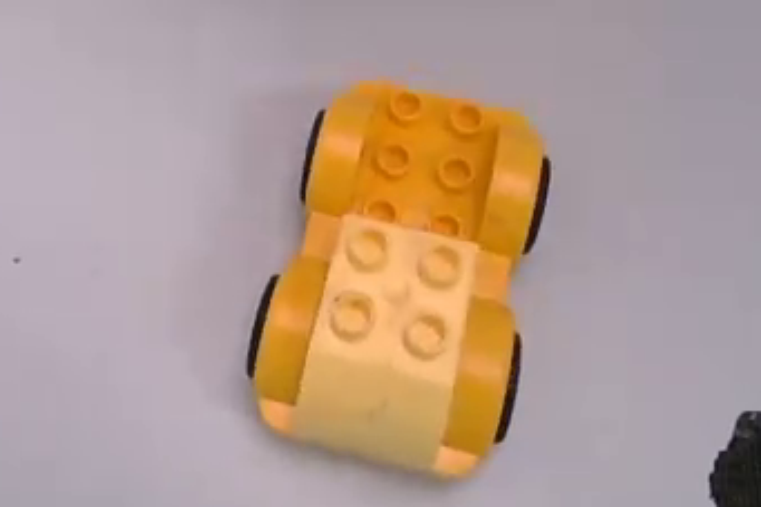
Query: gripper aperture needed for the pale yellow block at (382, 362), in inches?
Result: around 1.2in
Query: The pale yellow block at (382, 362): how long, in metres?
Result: around 0.050m
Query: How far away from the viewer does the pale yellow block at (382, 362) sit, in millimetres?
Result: around 182mm
